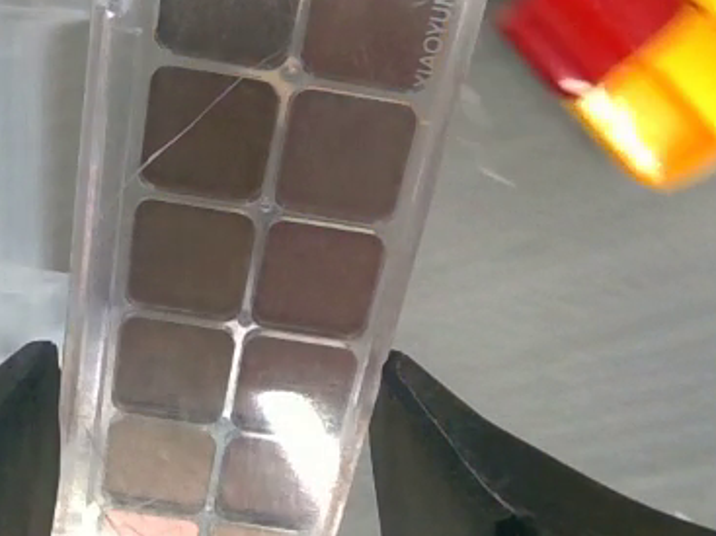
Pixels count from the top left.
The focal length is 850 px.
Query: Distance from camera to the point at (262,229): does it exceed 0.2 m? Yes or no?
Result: no
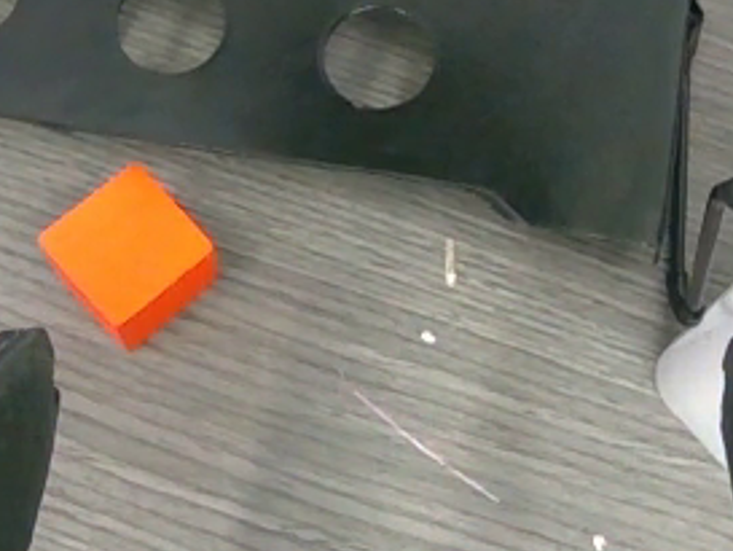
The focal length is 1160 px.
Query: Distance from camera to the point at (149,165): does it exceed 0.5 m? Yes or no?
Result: no
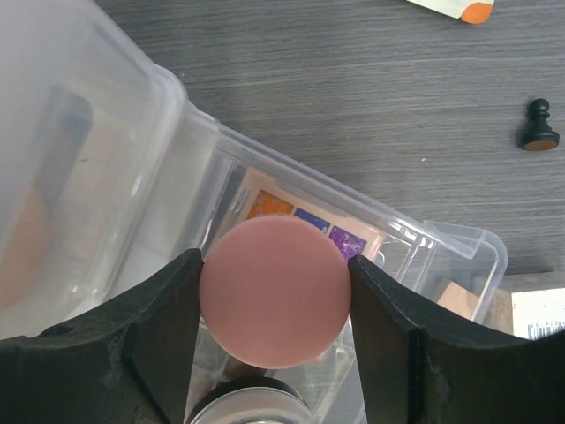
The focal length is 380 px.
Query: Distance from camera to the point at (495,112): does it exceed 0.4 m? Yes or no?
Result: no
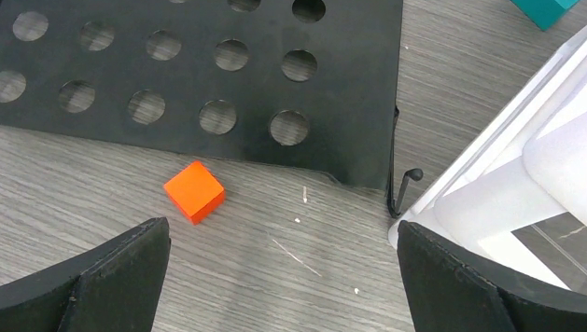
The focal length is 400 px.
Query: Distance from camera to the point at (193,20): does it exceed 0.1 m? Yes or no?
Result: yes
